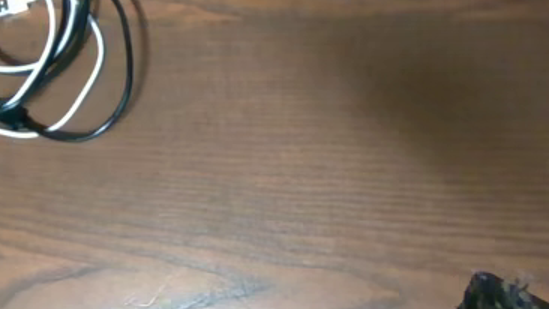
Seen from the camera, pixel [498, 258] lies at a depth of 30.7 centimetres.
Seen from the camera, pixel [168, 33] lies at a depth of 34.7 centimetres.
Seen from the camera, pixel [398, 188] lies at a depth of 31.8 centimetres.
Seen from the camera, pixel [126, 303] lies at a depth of 31.5 centimetres.
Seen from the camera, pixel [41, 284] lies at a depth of 32.0 centimetres.
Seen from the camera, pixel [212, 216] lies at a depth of 32.1 centimetres.
